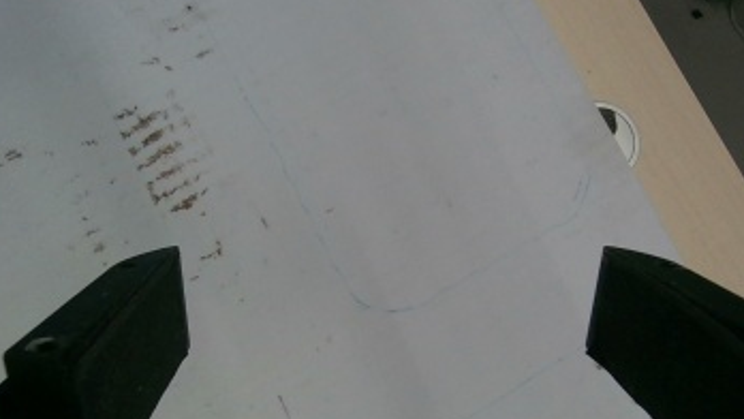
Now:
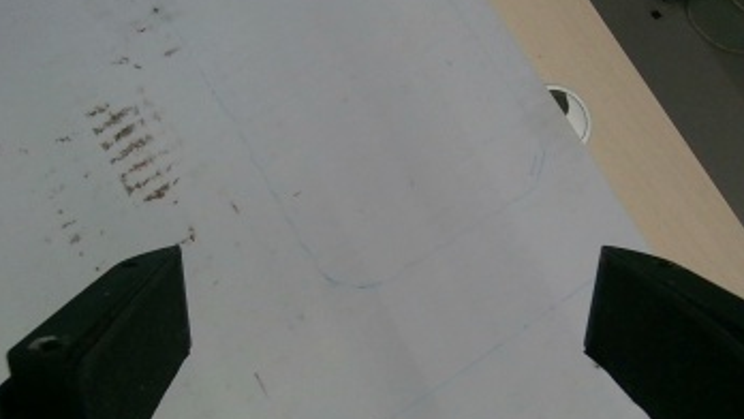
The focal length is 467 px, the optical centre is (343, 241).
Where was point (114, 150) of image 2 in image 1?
[141, 156]
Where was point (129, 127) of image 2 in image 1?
[157, 132]
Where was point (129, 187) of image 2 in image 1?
[156, 195]
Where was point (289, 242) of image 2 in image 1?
[319, 261]
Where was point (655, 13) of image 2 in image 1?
[695, 13]
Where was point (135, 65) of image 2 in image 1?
[166, 66]
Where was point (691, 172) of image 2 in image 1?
[742, 201]
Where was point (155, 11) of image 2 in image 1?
[188, 9]
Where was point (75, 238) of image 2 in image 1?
[99, 247]
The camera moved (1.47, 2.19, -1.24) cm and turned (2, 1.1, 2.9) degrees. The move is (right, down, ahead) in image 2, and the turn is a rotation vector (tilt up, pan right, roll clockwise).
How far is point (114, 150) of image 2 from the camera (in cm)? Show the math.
In image 1: (141, 156)
Lens distortion: small
With the camera's turn undone = (141, 156) rotated by (-2, -1.1, -2.9) degrees = (128, 183)
Shift in y = 183 - 150 = 33 px
Pixels from centre = 183 - 241 = -58 px
Depth = (focal length · move down - pixels from centre · move ahead) / shift = (467 · 2.19 - (-58) · (-1.24)) / 33 = (1022.73 - 71.92) / 33 = 950.81 / 33 = 28.8 cm
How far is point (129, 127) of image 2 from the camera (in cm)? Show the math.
In image 1: (157, 132)
Lens distortion: small
With the camera's turn undone = (157, 132) rotated by (-2, -1.1, -2.9) degrees = (143, 158)
Shift in y = 158 - 127 = 31 px
Pixels from centre = 158 - 241 = -83 px
Depth = (focal length · move down - pixels from centre · move ahead) / shift = (467 · 2.19 - (-83) · (-1.24)) / 31 = (1022.73 - 102.92) / 31 = 919.81 / 31 = 29.7 cm
